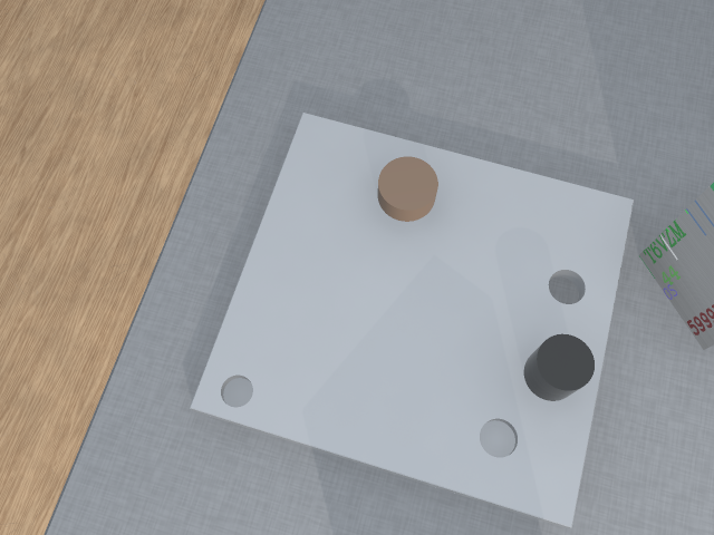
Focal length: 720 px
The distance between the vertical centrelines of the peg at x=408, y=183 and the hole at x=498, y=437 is 14 cm.
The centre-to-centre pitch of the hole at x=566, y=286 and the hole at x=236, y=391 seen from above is 19 cm.
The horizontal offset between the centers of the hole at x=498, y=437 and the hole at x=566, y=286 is 9 cm.
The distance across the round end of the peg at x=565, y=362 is 3 cm.
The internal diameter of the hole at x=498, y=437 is 2 cm.
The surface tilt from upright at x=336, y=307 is 90 degrees.
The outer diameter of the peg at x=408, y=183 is 3 cm.
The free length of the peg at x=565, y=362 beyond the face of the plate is 3 cm.
